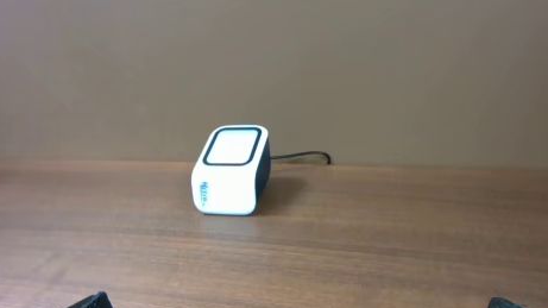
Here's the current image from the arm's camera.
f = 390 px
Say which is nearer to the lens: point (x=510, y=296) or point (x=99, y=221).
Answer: Point (x=510, y=296), I think.
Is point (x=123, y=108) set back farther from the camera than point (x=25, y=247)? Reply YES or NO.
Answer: YES
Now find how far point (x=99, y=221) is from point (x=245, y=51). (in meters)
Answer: ~0.330 meters
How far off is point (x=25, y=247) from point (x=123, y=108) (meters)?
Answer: Somewhere around 0.299 meters.
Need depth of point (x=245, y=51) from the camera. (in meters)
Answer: Maybe 0.614 meters.
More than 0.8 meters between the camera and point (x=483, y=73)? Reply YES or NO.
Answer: NO
